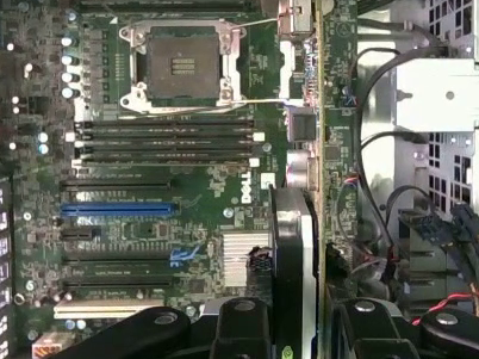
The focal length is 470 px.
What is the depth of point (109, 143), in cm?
38.2
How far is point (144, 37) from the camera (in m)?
0.38
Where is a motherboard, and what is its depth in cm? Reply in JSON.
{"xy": [155, 112], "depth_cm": 38.3}
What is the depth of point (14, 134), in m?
0.38
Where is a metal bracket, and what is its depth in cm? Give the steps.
Pixel: (447, 94)
Opposite edges: (459, 59), (459, 131)
Span in pixels = 131 - 59 = 72 px
Physical span ≈ 4.8 cm
Depth = focal length × physical span / span in pixels = 470 × 4.8 / 72 = 31.3 cm
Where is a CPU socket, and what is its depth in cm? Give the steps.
Pixel: (182, 66)
Opposite edges: (129, 66), (235, 66)
Span in pixels = 235 - 129 = 106 px
Physical span ≈ 8.6 cm
Depth = focal length × physical span / span in pixels = 470 × 8.6 / 106 = 38.1 cm
